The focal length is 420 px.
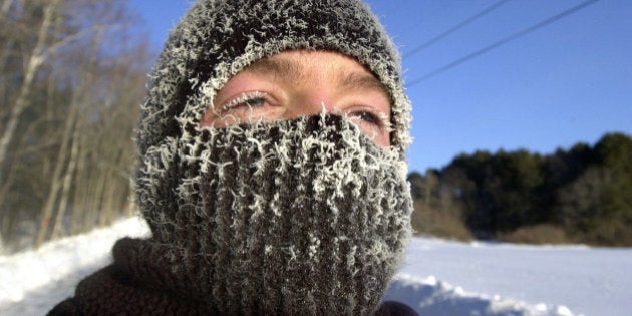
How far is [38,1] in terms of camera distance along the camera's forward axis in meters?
9.19

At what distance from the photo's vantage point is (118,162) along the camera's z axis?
952 inches

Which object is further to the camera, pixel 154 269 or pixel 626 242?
pixel 626 242

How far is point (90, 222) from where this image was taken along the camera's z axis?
22.2m

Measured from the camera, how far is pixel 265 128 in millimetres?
1039

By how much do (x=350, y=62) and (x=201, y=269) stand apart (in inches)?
28.8

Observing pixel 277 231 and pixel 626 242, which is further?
pixel 626 242

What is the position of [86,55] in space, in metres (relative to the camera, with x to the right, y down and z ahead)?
(-7.40, -3.30, 13.53)

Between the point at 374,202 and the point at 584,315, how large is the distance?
3092 millimetres

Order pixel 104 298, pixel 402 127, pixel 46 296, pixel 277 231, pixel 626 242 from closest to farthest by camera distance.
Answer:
pixel 277 231 < pixel 104 298 < pixel 402 127 < pixel 46 296 < pixel 626 242

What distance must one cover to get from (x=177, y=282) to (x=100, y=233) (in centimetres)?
1996

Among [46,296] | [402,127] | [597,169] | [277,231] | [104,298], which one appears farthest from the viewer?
[597,169]

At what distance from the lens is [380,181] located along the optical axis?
1.03 m

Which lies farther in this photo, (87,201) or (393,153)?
(87,201)

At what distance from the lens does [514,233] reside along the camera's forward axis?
24.7m

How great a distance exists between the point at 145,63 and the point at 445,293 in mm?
17081

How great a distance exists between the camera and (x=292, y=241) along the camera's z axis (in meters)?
0.93

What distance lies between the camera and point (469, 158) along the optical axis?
34250 mm

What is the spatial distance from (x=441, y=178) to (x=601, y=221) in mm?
9551

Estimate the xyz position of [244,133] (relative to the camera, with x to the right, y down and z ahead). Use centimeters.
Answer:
(-18, -6, 104)

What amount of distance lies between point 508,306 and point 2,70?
1129 centimetres

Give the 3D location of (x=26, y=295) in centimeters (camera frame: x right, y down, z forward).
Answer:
(-420, 200, 609)

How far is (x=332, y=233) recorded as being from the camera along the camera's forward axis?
0.94 metres
